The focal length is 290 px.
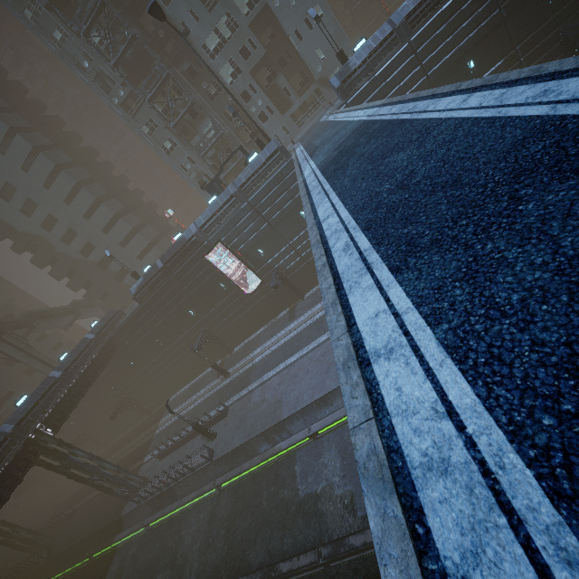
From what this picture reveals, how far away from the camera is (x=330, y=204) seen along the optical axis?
7953 mm

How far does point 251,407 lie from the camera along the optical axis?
2606cm

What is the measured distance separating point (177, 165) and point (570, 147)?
4365cm

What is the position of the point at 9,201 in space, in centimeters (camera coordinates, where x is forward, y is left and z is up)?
(4216, 4077, 1284)

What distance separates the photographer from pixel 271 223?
96.3 feet

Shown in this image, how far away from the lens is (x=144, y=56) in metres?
33.3

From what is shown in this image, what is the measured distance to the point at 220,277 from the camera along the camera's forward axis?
1282 inches

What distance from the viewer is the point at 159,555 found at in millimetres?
23297

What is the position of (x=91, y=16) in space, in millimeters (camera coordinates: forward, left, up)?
(30047, 20516, 28310)

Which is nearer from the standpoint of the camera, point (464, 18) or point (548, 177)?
point (548, 177)

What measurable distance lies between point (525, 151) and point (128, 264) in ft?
171

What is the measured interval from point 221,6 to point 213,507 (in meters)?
48.9

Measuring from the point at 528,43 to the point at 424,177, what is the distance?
29.3m

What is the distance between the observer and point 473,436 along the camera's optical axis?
6.62 feet

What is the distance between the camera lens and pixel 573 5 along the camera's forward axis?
70.3ft

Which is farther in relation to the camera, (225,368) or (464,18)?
(225,368)

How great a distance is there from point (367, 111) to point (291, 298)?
22.9 meters

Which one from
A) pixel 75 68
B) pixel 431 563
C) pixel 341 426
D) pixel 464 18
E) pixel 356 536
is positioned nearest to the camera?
pixel 431 563

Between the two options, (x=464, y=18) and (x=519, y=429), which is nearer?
(x=519, y=429)

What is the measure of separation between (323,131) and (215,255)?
16498mm

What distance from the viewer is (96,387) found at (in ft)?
134

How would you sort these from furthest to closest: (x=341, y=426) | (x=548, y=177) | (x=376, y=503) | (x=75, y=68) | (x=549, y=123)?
(x=75, y=68)
(x=341, y=426)
(x=549, y=123)
(x=548, y=177)
(x=376, y=503)

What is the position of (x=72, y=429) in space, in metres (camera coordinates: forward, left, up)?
(45.75, 34.24, -22.09)
